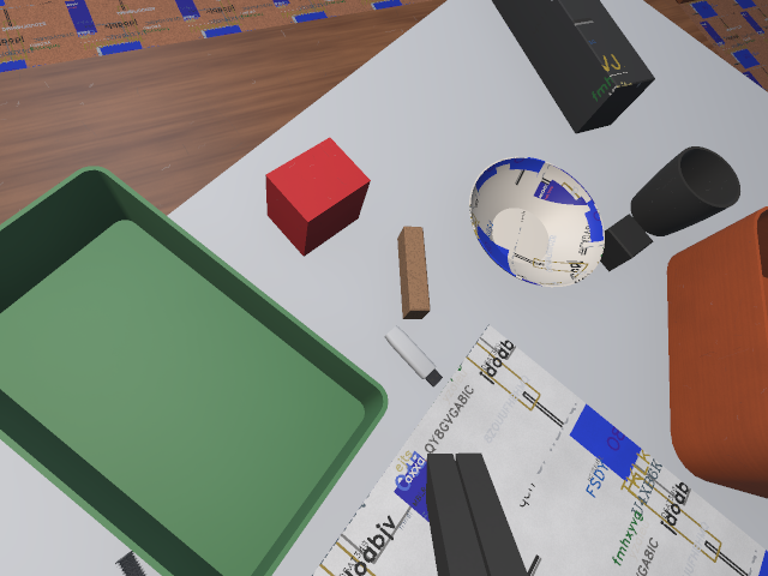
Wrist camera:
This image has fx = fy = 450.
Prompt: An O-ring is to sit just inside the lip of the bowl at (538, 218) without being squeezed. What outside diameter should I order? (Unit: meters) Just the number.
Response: 0.090

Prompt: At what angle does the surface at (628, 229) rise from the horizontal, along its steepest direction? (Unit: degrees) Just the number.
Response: 0

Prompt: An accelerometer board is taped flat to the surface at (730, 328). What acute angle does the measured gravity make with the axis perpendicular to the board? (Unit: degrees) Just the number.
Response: 90

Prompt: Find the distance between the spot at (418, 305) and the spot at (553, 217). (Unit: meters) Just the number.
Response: 0.127

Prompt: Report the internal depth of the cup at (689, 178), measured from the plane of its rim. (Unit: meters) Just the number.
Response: 0.047

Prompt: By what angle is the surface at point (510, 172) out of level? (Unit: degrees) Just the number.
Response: 46

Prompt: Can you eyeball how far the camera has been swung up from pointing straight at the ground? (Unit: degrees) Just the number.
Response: 24

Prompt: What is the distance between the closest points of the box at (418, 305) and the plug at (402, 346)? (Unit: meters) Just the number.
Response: 0.007

